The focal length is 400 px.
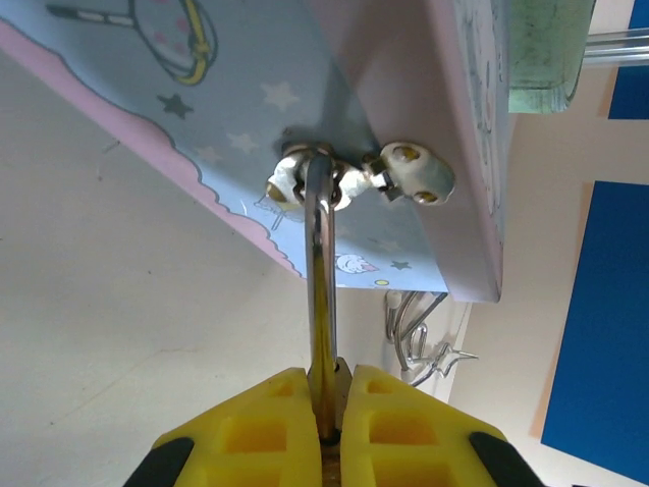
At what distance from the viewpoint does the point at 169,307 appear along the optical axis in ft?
0.46

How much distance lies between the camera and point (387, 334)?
12.78 inches

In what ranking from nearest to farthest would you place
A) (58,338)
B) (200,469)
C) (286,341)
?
(200,469), (58,338), (286,341)

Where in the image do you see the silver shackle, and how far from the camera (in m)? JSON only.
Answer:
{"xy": [321, 274], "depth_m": 0.073}

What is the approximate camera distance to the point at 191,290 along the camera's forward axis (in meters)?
0.15

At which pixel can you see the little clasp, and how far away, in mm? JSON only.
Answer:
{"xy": [316, 182], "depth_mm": 74}

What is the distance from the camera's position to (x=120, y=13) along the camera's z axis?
61mm

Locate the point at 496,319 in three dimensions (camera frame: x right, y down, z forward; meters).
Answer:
(0.281, 0.124, 0.651)

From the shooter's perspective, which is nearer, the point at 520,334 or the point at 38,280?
the point at 38,280

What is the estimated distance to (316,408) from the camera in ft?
0.24

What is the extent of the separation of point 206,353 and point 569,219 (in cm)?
66.2

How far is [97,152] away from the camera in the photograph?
11.0cm

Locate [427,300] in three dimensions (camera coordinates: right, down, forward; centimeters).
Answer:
(10.1, 5.6, 39.4)

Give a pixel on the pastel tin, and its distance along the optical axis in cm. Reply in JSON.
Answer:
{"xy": [242, 91], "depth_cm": 6.7}

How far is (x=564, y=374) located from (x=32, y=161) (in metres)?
0.69

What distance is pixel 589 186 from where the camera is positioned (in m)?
0.64

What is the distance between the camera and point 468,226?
91mm

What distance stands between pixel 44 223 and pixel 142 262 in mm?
31

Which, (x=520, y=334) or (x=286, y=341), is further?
(x=520, y=334)

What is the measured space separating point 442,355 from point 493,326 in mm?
212
